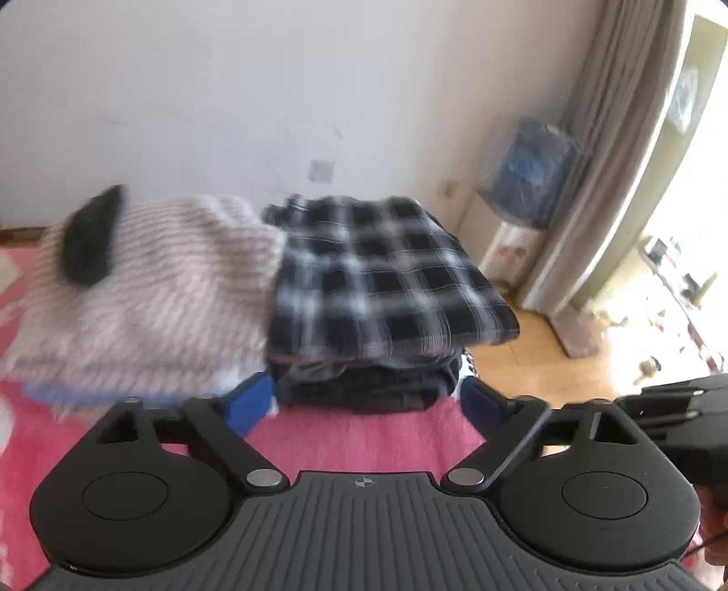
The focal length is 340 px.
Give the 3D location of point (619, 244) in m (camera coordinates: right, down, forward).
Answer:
(1.074, -0.239, 1.128)

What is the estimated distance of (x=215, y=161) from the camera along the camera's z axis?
40.19 inches

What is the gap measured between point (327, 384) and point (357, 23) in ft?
3.26

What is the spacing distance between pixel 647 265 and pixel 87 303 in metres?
1.72

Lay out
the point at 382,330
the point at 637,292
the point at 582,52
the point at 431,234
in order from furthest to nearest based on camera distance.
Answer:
the point at 637,292, the point at 582,52, the point at 431,234, the point at 382,330

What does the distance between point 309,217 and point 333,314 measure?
0.509 ft

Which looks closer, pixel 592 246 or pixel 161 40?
pixel 161 40

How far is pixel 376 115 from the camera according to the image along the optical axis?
1003 mm

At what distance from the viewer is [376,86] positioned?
92.5cm

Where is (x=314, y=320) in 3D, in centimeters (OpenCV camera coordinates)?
(-4.4, 1.7, 29.7)

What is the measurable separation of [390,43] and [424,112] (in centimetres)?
27.2

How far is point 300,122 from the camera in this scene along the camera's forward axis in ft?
3.23

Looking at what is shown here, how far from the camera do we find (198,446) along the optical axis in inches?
2.99

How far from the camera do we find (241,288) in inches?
11.52

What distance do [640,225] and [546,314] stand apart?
57.3cm

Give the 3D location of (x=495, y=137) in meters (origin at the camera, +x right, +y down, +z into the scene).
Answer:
(0.481, -0.605, 1.089)

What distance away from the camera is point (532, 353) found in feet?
3.83

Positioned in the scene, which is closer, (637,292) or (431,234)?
(431,234)

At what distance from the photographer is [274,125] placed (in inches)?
38.46

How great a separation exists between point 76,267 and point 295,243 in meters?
0.23

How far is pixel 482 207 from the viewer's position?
121.1cm

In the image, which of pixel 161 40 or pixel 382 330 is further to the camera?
pixel 161 40

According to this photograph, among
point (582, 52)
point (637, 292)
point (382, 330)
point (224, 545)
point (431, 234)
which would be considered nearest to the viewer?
point (224, 545)
